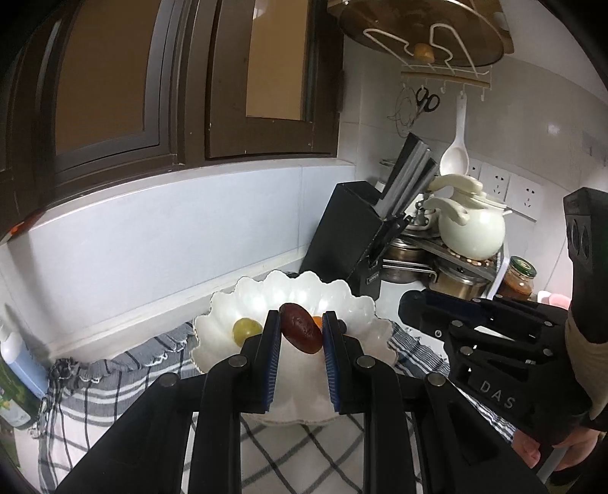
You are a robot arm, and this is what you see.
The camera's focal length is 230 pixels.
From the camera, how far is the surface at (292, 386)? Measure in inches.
11.4 inches
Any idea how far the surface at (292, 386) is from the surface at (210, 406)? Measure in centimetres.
27.2 centimetres
